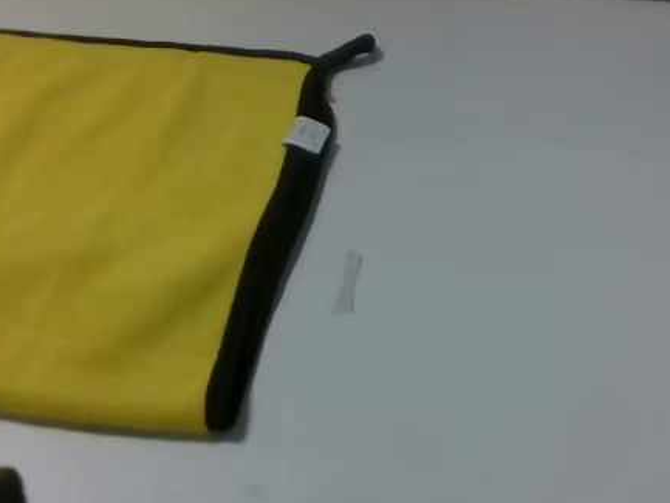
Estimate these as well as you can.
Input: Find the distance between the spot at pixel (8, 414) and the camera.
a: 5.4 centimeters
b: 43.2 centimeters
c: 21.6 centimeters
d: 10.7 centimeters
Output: b
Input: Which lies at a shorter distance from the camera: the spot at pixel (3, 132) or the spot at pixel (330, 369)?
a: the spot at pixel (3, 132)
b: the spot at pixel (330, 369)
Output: b
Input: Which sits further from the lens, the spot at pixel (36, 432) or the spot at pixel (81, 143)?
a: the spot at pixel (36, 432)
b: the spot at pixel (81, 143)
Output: b
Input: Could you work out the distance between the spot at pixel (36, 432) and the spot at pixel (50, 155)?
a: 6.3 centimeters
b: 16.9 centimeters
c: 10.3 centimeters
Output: b
